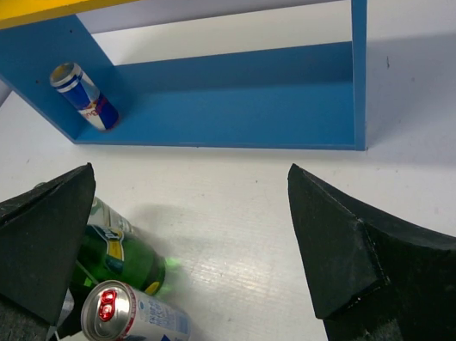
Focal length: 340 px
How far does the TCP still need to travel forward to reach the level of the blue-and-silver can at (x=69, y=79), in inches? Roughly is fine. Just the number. 13
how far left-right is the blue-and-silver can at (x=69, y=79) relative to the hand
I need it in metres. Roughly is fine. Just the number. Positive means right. -0.20
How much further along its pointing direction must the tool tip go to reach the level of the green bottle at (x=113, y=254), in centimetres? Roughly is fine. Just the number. 5
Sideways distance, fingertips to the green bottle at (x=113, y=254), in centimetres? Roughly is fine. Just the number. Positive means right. -9
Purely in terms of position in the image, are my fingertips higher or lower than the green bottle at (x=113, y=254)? higher
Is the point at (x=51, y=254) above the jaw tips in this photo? no
